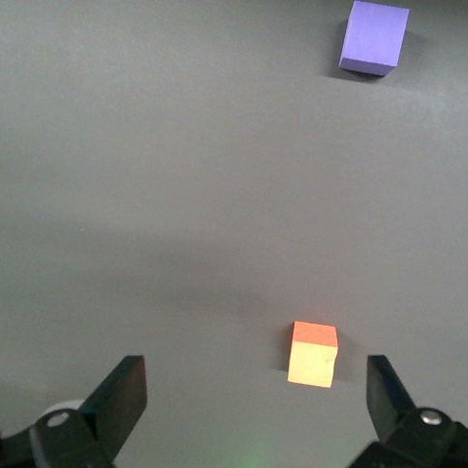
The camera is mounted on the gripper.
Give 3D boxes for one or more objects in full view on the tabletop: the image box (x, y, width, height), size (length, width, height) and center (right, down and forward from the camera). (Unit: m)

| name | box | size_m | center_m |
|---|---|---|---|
| orange cube | [288, 322, 50, 66] | [0.068, 0.061, 0.060] | [0.110, 0.165, 0.521] |

